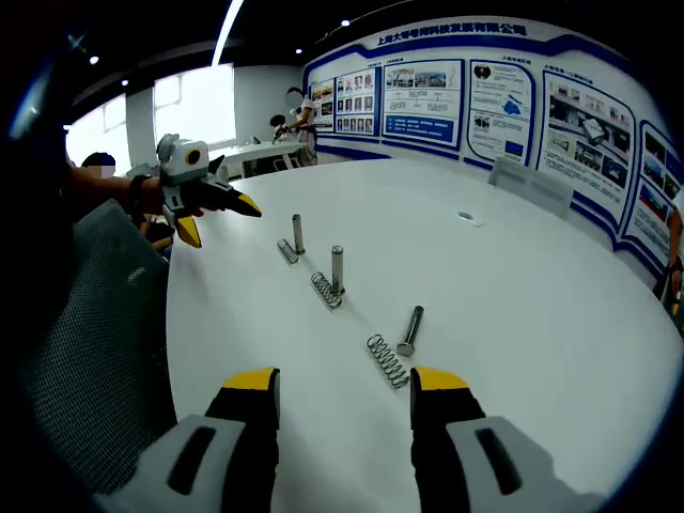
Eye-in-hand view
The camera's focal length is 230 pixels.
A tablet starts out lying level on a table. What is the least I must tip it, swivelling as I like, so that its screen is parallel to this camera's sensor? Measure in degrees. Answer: 57
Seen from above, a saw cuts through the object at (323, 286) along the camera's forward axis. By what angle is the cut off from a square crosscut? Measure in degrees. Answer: 60
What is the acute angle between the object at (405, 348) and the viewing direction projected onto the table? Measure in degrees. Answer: 25
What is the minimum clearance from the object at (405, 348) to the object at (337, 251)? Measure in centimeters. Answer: 8.2
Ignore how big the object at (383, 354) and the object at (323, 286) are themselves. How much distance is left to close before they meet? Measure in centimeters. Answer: 5.4
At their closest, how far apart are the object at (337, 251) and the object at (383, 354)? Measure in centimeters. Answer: 6.7
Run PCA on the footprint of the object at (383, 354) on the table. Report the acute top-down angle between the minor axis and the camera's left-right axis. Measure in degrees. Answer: 23
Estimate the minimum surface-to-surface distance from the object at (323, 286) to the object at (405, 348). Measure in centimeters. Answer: 7.6
